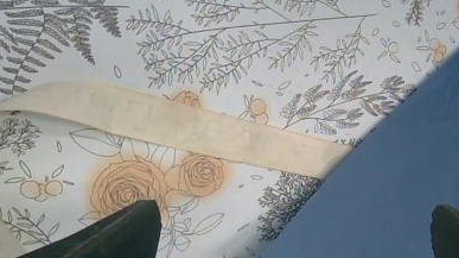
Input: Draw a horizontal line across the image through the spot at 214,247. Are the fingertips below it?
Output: no
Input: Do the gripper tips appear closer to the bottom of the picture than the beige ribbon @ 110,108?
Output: yes
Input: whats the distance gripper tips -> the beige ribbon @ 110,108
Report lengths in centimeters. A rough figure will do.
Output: 14 cm
